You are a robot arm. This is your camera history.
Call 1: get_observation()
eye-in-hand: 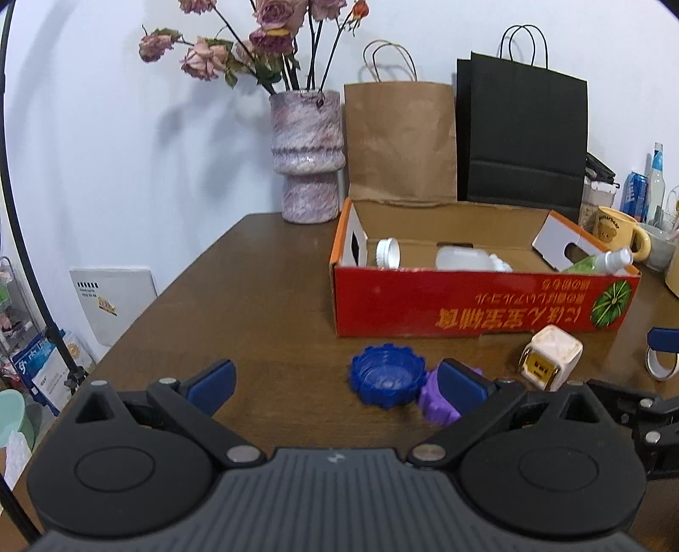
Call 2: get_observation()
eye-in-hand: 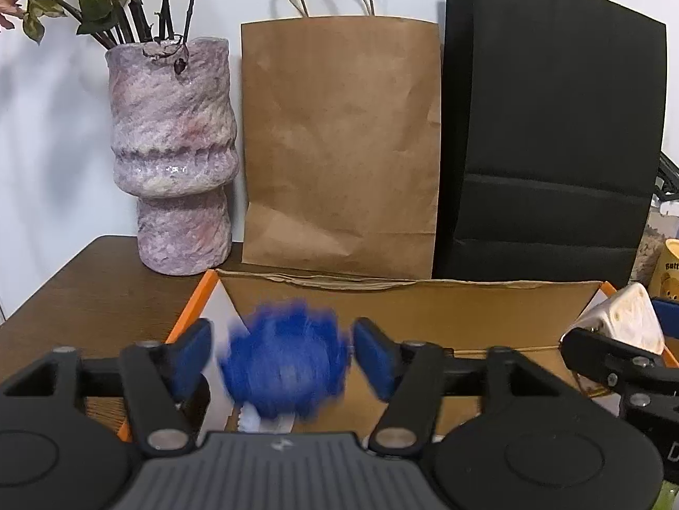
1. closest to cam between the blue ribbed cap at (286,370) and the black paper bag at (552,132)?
That would be the blue ribbed cap.
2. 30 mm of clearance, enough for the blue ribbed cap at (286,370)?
No
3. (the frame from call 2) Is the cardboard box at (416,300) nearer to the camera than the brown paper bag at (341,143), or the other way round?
The closer one is the cardboard box.
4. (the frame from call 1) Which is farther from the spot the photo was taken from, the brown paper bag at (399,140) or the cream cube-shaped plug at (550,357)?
My answer is the brown paper bag.
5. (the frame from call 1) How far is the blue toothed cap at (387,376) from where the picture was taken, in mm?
217 mm or so.
